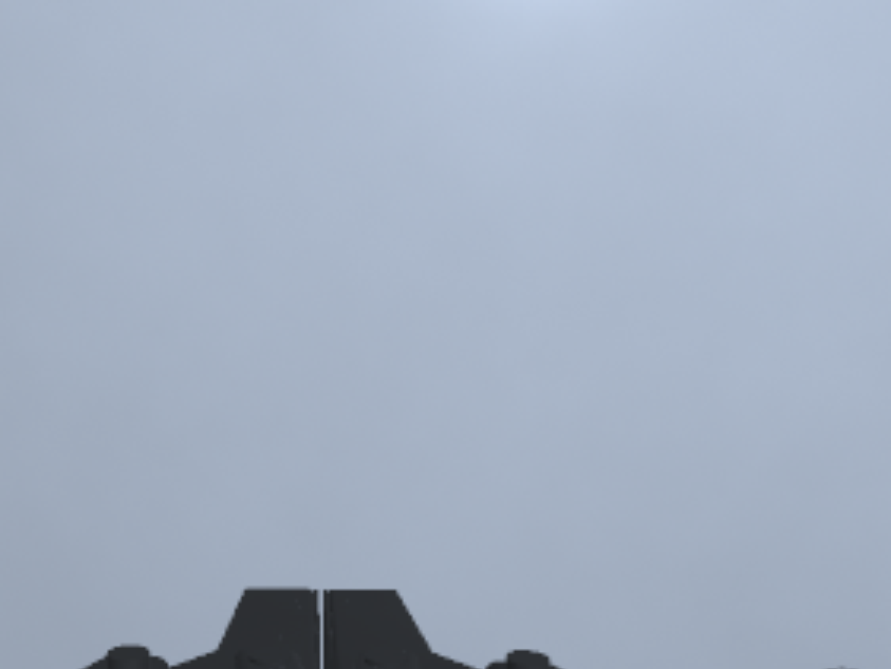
- Find how much the spot at pixel (191, 391) is above or below the end effector axis, per the wrist camera.
- Offset is 2.3 cm up.
- How far back from the lens is the spot at pixel (191, 391)?
- I'd say 23.6 cm.
- Sideways move to line up with the spot at pixel (191, 391), please.
- Best guess: 2.8 cm left.
